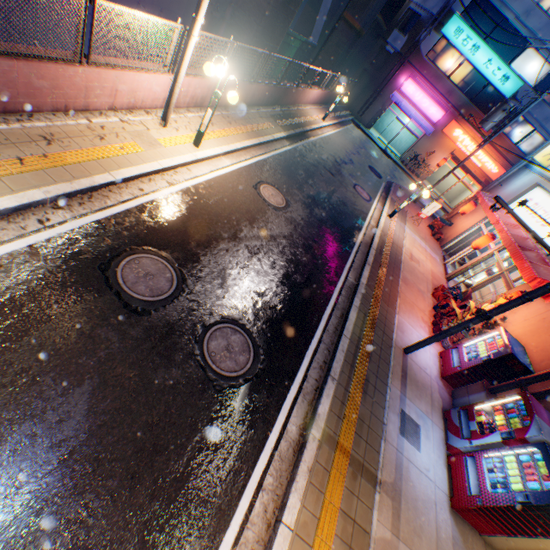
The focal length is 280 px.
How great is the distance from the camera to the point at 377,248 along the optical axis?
11695 millimetres

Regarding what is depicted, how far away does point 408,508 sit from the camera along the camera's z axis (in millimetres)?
5281

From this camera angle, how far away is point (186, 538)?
346cm

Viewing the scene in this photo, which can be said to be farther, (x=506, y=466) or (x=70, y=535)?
(x=506, y=466)

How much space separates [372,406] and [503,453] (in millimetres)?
2805

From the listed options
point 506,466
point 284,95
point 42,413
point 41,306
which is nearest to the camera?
point 42,413

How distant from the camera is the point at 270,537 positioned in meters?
3.89

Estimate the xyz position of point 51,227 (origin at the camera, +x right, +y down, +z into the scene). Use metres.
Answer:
(-3.83, -0.82, 4.71)

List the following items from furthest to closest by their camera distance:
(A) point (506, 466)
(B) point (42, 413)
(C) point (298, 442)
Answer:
(A) point (506, 466)
(C) point (298, 442)
(B) point (42, 413)

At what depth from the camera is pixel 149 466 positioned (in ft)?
12.0

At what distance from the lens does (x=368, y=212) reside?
14281 mm

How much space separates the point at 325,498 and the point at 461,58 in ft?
105

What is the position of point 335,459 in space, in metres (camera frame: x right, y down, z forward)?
(1.10, 3.34, 4.98)

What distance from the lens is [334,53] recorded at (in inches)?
871

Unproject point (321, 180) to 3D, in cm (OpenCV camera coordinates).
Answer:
(225, -456, 1320)

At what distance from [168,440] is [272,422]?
6.02 feet

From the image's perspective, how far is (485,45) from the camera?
2152 centimetres

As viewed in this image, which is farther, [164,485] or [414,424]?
[414,424]

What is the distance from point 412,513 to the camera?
5.26 metres

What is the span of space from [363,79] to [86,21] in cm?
2924

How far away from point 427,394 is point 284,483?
208 inches

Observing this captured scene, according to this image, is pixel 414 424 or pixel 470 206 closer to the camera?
pixel 414 424

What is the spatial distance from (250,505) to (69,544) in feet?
7.23
